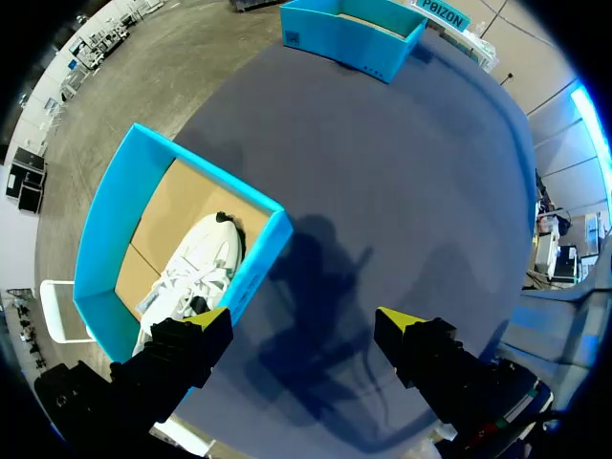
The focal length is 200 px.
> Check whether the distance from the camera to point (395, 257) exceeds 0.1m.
Yes
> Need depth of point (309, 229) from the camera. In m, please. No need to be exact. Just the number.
0.33
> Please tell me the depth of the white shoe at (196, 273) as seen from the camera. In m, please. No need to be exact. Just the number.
0.24
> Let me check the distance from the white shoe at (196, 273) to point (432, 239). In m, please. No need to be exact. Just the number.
0.39
